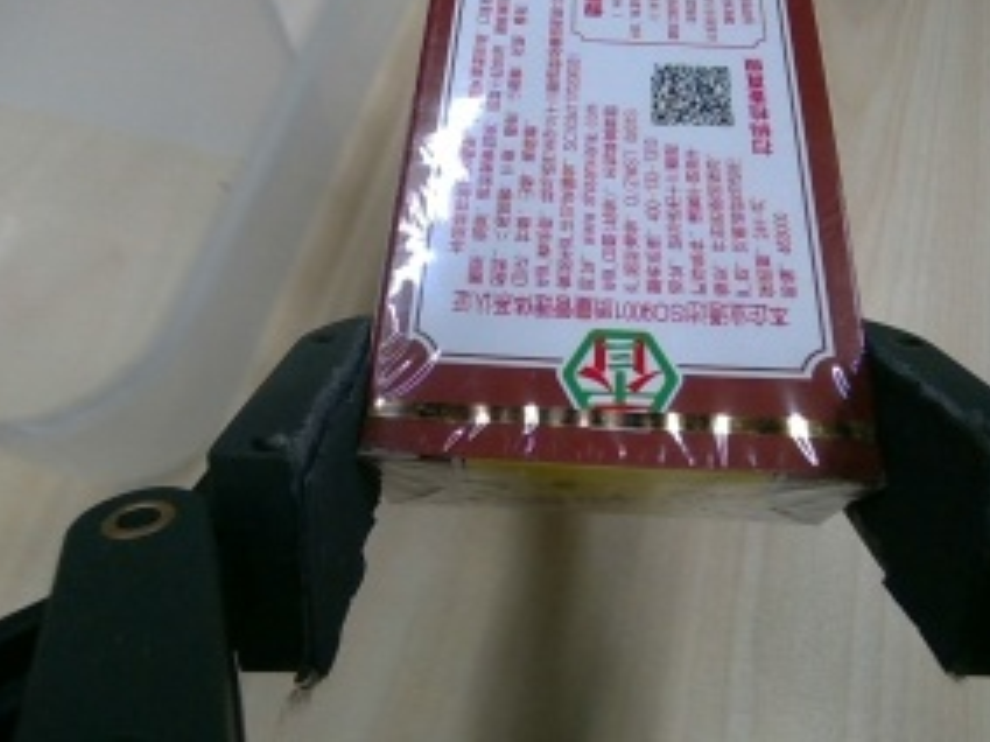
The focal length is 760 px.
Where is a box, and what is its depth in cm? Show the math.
Position in the image: (617, 348)
Endpoints: (403, 189), (840, 214)
Span in pixels = sqrt((840 - 403)^2 + (214 - 189)^2) = 438 px
Physical span: about 5.5 cm
Depth = focal length * physical span / span in pixels = 760 * 5.5 / 438 = 9.5 cm
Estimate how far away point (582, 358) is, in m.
0.086
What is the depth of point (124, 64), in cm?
16.4
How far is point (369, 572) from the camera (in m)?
0.151
